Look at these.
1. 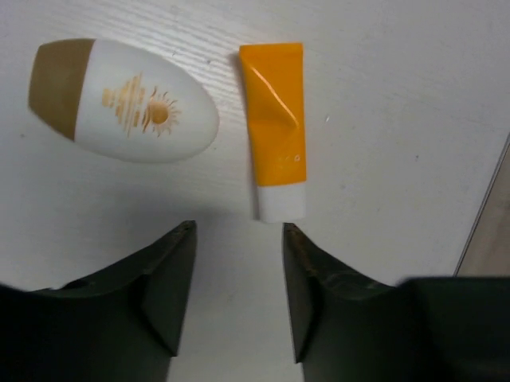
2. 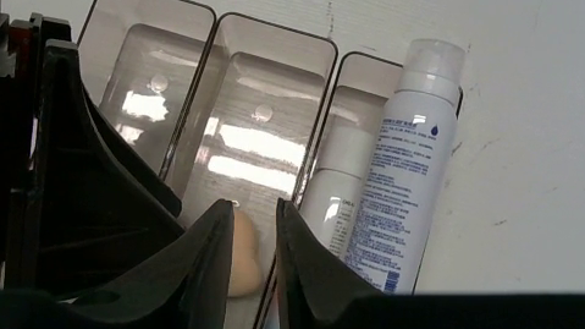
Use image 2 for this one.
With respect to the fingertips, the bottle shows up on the right side of the frame.
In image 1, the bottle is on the left.
